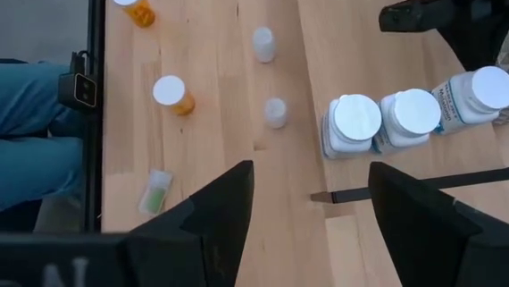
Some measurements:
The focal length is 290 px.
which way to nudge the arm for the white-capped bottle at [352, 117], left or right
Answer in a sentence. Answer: With respect to the fingers, the white-capped bottle at [352, 117] is located on the right.
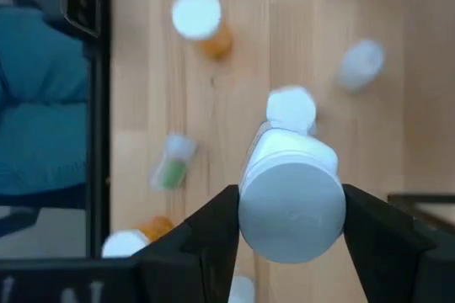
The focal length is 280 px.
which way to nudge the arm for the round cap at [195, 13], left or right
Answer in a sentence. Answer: With respect to the fingers, the round cap at [195, 13] is located on the left.
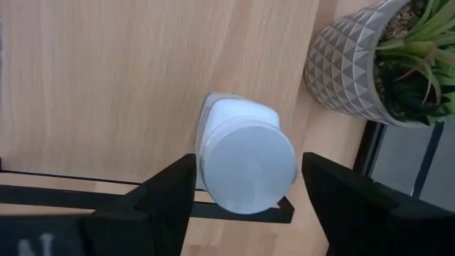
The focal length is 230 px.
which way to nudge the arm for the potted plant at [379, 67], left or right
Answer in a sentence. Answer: With respect to the fingers, the potted plant at [379, 67] is located on the right.
